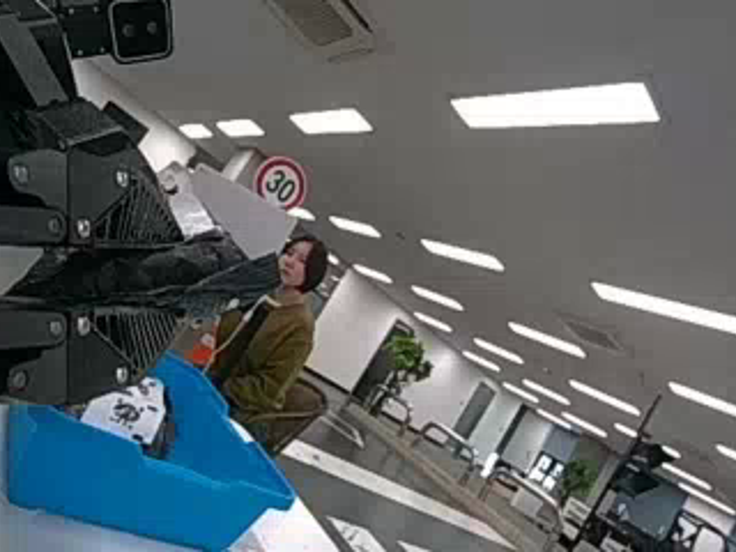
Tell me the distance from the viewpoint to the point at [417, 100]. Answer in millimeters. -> 3560mm
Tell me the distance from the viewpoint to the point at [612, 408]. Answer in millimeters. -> 7204mm
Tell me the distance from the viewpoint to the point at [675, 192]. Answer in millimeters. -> 2966mm
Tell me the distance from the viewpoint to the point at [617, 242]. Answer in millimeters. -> 3781mm
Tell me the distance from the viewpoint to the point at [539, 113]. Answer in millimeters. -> 2888mm
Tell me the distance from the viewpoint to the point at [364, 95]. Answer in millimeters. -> 3899mm
